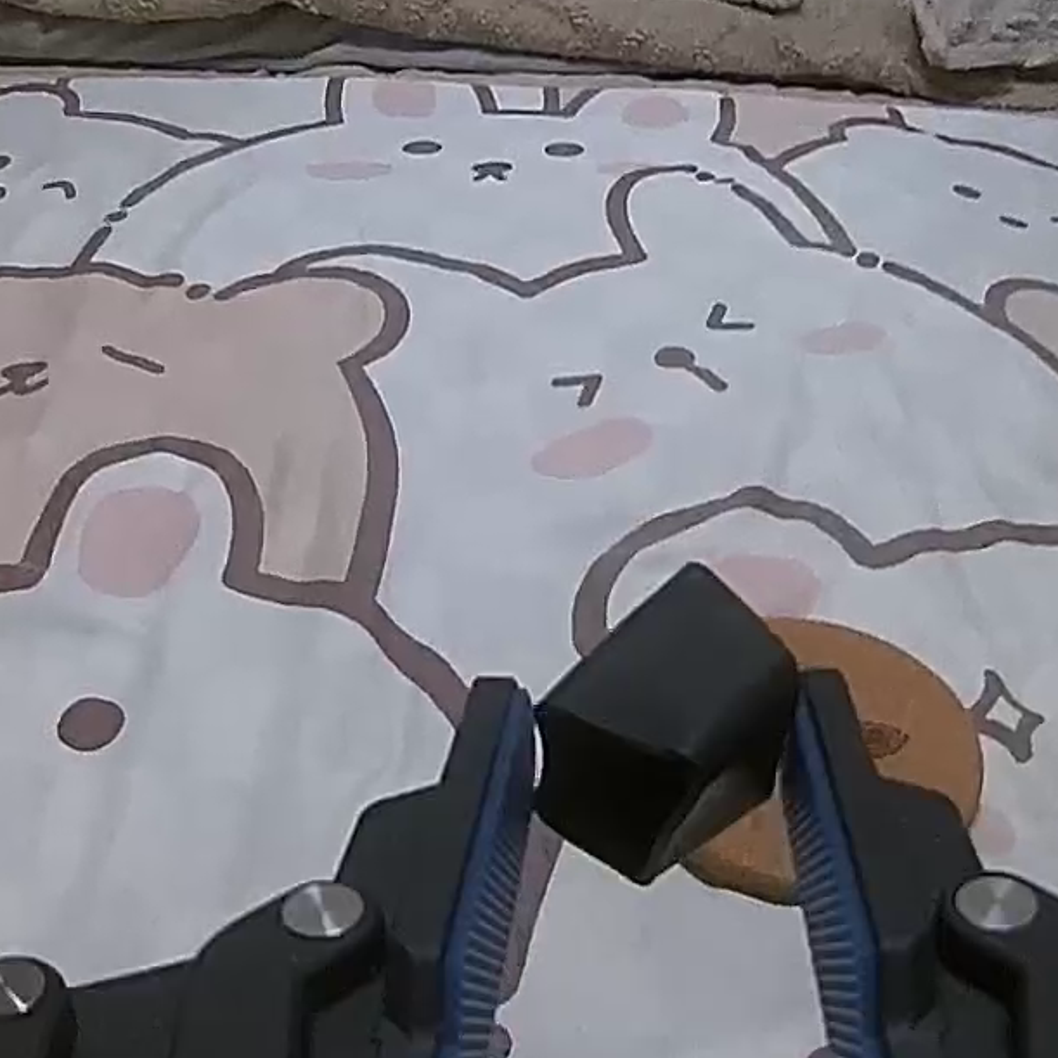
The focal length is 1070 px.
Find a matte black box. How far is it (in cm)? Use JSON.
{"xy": [667, 743], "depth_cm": 10.6}
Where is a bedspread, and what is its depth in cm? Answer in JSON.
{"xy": [489, 354], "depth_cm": 44.1}
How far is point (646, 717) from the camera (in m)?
0.108
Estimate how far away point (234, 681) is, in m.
0.280
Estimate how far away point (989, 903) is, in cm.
7.7
